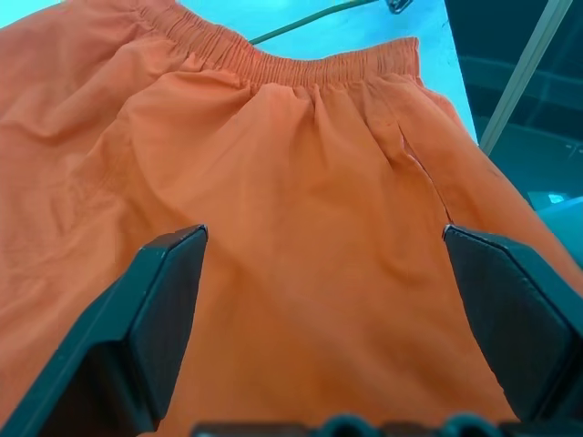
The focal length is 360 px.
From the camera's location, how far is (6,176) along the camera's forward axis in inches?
7.41

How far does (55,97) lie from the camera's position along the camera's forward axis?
22.3 cm

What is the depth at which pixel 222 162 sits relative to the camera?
18.5 cm

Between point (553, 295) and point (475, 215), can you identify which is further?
point (475, 215)

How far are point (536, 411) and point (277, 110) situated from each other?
17.9 cm

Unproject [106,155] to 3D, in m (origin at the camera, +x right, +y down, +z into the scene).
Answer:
(-0.102, -0.036, 0.196)

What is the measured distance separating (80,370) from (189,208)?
0.120m

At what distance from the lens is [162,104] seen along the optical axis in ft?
0.687

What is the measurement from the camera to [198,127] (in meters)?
0.209

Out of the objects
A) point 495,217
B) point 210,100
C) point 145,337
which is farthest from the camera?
point 210,100

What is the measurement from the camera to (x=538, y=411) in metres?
0.066

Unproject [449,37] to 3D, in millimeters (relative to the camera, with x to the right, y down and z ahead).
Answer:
(128, -149, 288)

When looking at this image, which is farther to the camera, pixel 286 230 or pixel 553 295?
pixel 286 230

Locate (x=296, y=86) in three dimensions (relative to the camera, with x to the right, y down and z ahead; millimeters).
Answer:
(3, -87, 231)

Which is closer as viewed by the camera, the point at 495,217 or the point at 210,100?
the point at 495,217

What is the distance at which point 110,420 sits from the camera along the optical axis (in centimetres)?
6.1

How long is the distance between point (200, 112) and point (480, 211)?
0.525 ft

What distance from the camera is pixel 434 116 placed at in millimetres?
184

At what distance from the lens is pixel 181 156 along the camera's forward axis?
0.195m

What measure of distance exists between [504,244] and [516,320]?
1.7cm

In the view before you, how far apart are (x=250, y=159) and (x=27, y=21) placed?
19.9cm

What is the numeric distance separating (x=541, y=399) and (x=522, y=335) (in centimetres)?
1.2

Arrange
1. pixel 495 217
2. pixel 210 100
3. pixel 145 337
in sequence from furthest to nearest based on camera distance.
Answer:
pixel 210 100 > pixel 495 217 > pixel 145 337
